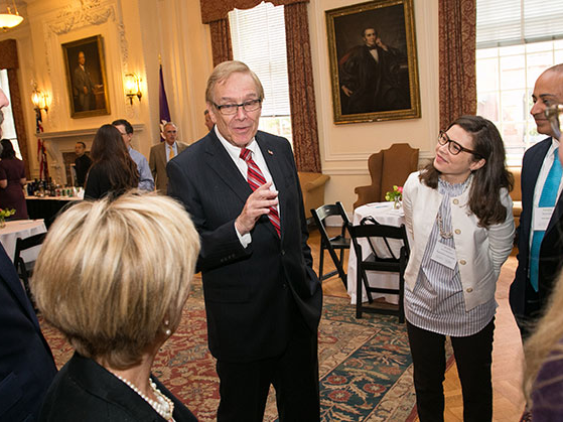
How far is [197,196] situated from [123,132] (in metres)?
3.77

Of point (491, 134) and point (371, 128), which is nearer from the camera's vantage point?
point (491, 134)

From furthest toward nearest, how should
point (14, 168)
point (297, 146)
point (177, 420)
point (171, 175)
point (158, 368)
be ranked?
point (297, 146) → point (14, 168) → point (158, 368) → point (171, 175) → point (177, 420)

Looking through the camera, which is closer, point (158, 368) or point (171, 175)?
point (171, 175)

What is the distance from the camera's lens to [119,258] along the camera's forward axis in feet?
2.88

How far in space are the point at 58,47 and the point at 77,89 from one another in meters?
1.06

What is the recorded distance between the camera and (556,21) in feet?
20.9

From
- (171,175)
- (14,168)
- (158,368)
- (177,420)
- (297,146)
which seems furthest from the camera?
(297,146)

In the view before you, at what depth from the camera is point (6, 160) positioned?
6730 millimetres

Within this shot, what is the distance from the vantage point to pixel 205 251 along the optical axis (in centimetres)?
179

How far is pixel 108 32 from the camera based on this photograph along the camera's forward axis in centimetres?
972

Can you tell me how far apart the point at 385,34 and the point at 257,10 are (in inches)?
102

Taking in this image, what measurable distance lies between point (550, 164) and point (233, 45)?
7884 millimetres

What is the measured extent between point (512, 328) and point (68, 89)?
398 inches

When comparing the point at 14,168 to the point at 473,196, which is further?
the point at 14,168

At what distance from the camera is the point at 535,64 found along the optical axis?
666 cm

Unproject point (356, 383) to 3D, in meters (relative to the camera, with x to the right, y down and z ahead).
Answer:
(0.50, 1.15, 3.21)

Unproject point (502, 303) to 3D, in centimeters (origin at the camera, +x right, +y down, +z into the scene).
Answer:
(205, 86, 446)

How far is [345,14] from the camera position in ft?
24.7

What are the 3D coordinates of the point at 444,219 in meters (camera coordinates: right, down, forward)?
(0.72, 0.04, 2.12)

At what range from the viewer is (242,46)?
29.3 feet

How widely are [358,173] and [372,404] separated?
5.45 m

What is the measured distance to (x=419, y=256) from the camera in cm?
218
